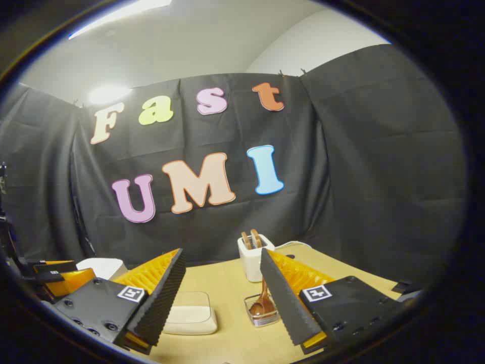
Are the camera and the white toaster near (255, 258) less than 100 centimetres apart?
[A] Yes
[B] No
A
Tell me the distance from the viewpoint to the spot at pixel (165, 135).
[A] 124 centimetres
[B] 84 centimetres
B
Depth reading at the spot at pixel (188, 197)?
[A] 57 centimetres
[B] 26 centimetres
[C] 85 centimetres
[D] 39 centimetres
C
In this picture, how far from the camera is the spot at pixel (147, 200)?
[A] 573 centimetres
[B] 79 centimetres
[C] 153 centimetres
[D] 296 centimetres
B
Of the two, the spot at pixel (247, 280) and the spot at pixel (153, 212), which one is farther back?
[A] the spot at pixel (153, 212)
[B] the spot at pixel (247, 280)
A
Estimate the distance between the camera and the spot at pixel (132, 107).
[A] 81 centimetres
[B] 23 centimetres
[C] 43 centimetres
A
